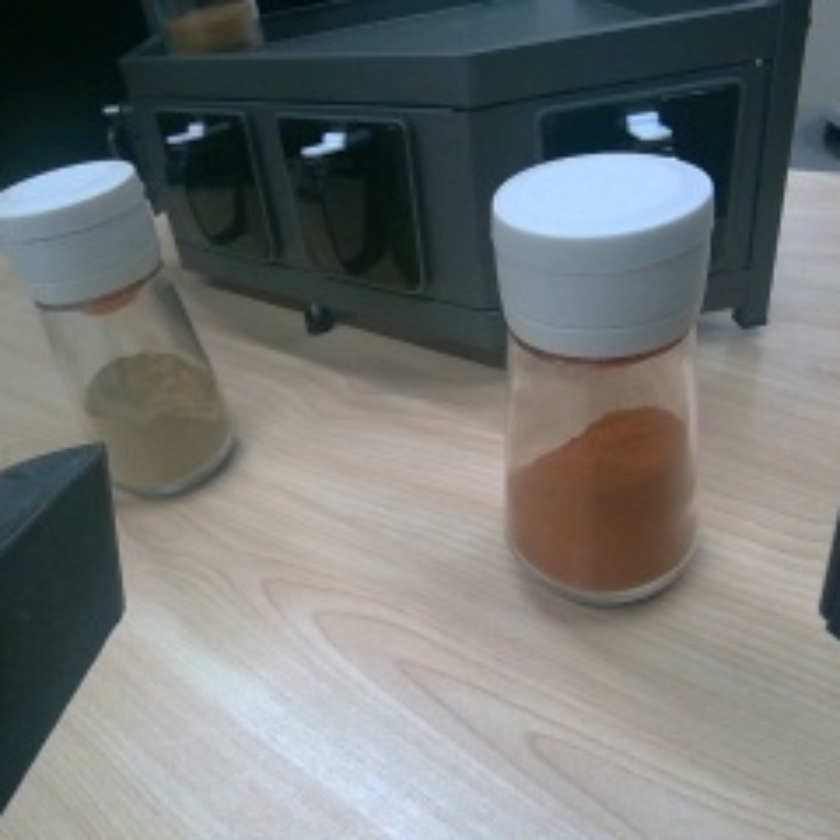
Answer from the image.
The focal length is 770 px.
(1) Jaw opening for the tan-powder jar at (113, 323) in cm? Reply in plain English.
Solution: Approximately 5.6 centimeters.
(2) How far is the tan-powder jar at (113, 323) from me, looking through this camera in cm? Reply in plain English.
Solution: Maybe 30.8 centimeters.
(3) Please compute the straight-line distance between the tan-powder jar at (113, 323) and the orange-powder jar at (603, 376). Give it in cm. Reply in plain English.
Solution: Around 19.8 centimeters.
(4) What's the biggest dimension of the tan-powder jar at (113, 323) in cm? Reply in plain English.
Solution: It's about 14.4 centimeters long.
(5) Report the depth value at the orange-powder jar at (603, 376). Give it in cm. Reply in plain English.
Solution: Around 21.4 centimeters.
